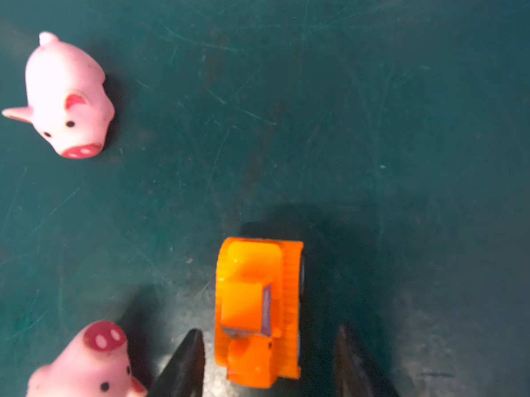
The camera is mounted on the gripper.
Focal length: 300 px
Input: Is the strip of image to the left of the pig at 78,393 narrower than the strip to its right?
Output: yes
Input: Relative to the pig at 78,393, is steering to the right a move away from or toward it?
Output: away from
